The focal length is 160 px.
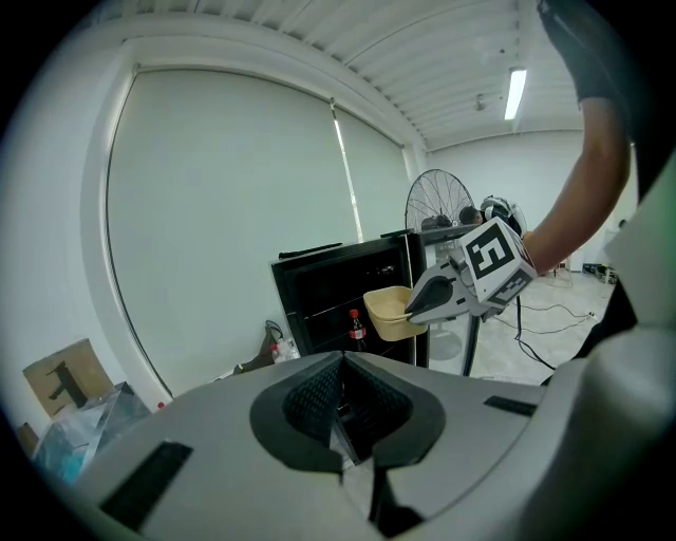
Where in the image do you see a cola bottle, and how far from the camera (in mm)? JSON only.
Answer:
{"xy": [356, 324], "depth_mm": 534}

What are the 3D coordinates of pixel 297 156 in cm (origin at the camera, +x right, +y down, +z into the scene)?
(-34.8, -92.0, 109.4)

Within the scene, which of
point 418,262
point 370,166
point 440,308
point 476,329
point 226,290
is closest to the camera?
point 440,308

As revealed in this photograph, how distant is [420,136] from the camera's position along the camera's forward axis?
2.624 m

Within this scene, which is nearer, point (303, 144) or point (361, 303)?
point (361, 303)

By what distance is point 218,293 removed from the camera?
0.769 m

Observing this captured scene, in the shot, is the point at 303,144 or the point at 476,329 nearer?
the point at 476,329

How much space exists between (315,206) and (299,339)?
1.119 m

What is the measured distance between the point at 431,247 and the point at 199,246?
3.546 feet

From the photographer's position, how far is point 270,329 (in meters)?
0.950

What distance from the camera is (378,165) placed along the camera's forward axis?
186.9 cm

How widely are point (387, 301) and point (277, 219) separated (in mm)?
947

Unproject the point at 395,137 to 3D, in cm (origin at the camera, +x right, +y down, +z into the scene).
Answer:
(95.4, -233.3, 221.9)

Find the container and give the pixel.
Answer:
(391, 314)

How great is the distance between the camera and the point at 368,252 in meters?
0.397

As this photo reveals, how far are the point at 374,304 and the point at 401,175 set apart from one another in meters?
2.764

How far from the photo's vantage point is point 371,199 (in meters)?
1.712

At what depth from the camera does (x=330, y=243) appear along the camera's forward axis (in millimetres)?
1330

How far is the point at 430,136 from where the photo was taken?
263.0cm
